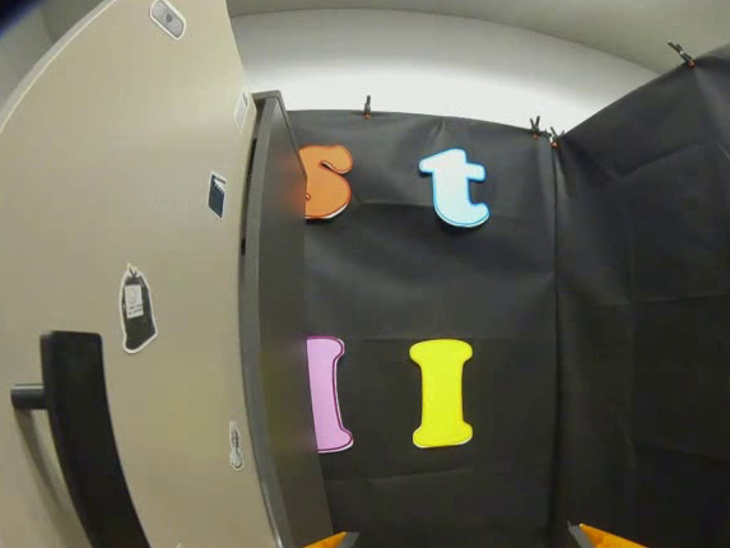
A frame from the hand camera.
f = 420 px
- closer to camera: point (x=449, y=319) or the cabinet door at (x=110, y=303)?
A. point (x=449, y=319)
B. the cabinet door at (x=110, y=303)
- B. the cabinet door at (x=110, y=303)
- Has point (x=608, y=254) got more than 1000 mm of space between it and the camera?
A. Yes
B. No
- B. No
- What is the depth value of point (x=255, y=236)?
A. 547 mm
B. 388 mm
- B. 388 mm
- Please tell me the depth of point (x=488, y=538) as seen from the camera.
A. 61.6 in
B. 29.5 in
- B. 29.5 in
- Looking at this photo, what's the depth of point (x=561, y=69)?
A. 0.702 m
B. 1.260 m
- B. 1.260 m
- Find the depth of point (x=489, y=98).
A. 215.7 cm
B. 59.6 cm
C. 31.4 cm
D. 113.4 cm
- D. 113.4 cm
